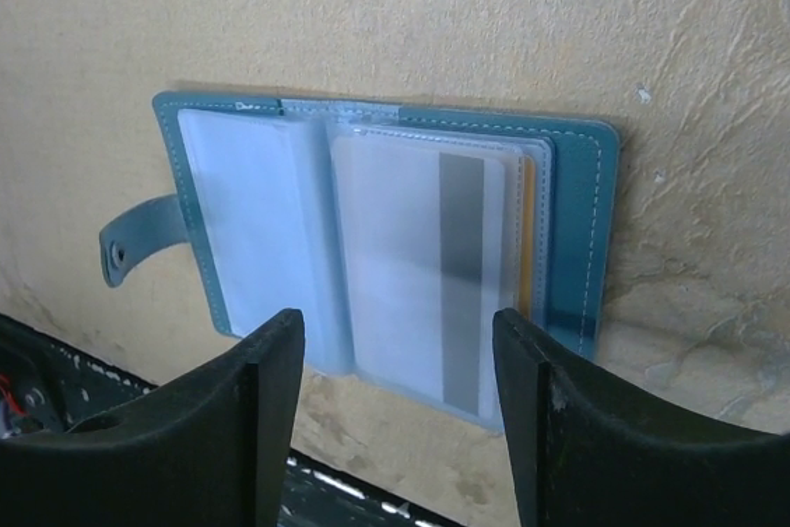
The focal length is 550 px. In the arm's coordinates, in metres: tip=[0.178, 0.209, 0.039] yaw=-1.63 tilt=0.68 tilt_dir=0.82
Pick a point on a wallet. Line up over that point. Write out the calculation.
Wallet: at (400, 222)
Going straight down, the gripper lands at: (435, 286)
Gap right in the picture ≈ -0.012 m
Gap up in the picture ≈ 0.018 m
Picture right, in the arm's axes = (cos(yaw), sin(yaw)) = (cos(-1.63), sin(-1.63)) = (-0.059, -0.998)
Picture up, in the arm's axes = (-sin(yaw), cos(yaw)) = (0.998, -0.059)
Move = gap right · picture right + gap up · picture up = -0.012 · (-0.059, -0.998) + 0.018 · (0.998, -0.059) = (0.019, 0.011) m
Goal = tip + move = (0.178, 0.209) + (0.019, 0.011) = (0.197, 0.220) m
Length of the move = √(0.019² + 0.011²) = 0.022 m
Already lined up (within 0.02 m)? 0.022 ≥ 0.02, so no
